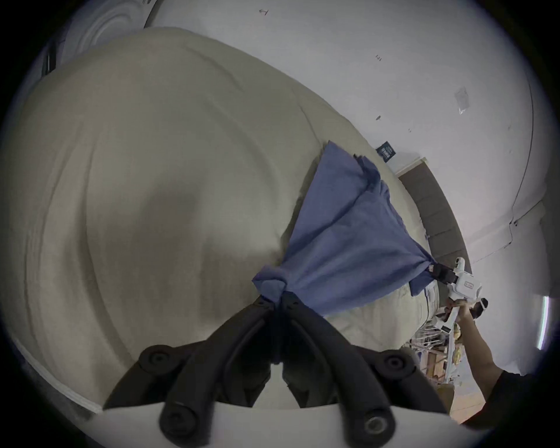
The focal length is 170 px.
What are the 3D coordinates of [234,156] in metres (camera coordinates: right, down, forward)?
(-0.052, -0.077, 0.173)

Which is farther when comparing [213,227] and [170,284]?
[213,227]

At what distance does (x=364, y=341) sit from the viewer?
187 millimetres

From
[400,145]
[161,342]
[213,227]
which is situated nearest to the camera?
[161,342]

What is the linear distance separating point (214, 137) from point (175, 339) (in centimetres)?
20.1

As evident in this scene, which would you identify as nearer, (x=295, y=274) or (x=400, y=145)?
(x=295, y=274)

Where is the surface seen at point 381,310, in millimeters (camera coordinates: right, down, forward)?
(186, 158, 241)

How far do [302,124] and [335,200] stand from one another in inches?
8.69

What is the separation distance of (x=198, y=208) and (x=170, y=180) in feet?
0.122

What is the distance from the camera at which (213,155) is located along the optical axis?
0.157 meters

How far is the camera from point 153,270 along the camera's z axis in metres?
0.092

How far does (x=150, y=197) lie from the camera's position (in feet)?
0.347

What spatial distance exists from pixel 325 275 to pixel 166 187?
0.567 ft

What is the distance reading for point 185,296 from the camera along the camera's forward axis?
3.90 inches

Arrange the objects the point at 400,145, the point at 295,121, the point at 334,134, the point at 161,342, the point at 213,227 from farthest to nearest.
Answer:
the point at 400,145 → the point at 334,134 → the point at 295,121 → the point at 213,227 → the point at 161,342

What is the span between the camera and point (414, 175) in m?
1.060

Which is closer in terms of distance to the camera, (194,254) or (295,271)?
(194,254)

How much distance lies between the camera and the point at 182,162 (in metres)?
0.133

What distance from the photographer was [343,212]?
0.738 ft

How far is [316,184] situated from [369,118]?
3.527 ft

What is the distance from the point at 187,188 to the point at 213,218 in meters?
0.037

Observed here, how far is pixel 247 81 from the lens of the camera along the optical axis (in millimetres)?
291

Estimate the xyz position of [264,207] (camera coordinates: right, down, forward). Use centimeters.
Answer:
(-1.7, -1.8, 17.1)
